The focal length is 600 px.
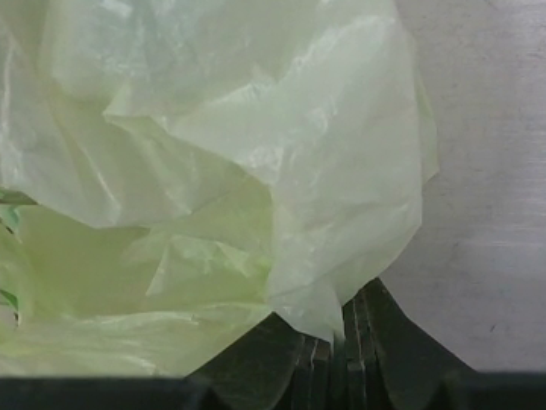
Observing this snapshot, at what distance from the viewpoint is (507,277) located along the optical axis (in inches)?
5.33

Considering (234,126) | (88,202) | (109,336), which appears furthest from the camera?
(109,336)

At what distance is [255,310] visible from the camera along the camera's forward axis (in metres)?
0.155

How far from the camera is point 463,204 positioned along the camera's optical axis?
0.137 m

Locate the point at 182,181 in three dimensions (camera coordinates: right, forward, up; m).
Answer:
(-0.021, 0.142, 0.006)

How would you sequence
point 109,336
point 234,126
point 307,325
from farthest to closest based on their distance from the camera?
point 109,336 → point 234,126 → point 307,325

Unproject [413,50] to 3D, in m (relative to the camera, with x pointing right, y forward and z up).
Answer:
(0.032, 0.132, 0.035)

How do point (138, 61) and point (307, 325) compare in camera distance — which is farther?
point (138, 61)

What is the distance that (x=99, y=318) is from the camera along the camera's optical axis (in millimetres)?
173

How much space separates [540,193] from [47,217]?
5.16 inches

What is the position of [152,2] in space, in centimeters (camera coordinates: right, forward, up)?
(-2.5, 12.7, 4.2)

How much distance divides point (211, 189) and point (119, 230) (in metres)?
0.039

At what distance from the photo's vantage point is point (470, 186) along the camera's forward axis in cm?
13.5

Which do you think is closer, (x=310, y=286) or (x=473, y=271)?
(x=310, y=286)

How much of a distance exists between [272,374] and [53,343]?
0.120 metres

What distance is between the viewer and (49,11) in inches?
5.40

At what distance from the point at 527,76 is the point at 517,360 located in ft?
0.220

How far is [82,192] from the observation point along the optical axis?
143mm

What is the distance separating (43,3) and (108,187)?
0.043m

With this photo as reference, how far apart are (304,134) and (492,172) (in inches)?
1.86

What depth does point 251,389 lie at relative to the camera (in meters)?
0.073

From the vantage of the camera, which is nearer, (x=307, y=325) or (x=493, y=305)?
(x=307, y=325)

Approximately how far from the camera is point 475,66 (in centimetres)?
12.9
